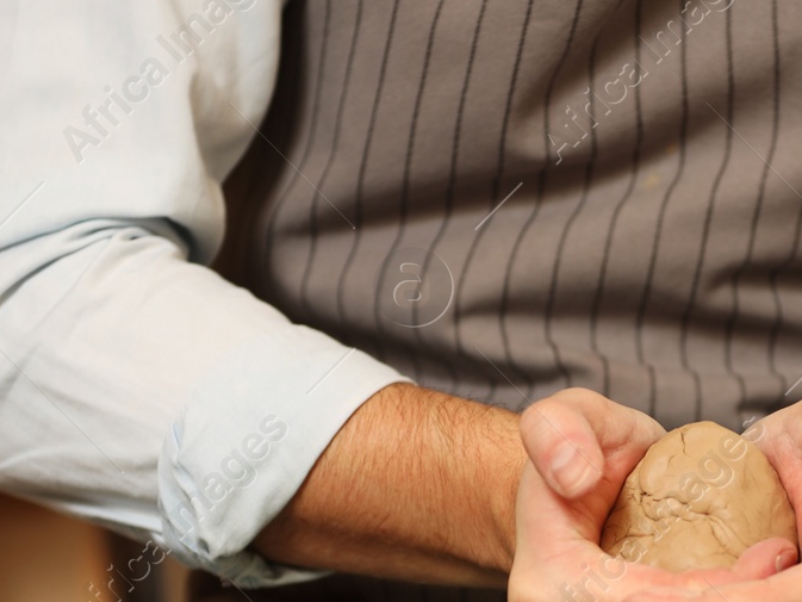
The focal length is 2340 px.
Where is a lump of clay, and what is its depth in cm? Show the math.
Position in the image: (698, 503)
Opposite edges: (601, 533), (781, 482)
Apparent size = √((781 − 601)² + (533 − 482)²) = 187 px
Physical size ≈ 7.0 cm
Depth = focal length × physical size ÷ apparent size = 2340 × 7.0 ÷ 187 = 87.6 cm
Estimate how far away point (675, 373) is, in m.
1.03
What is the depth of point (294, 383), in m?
0.93
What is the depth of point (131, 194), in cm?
97.2
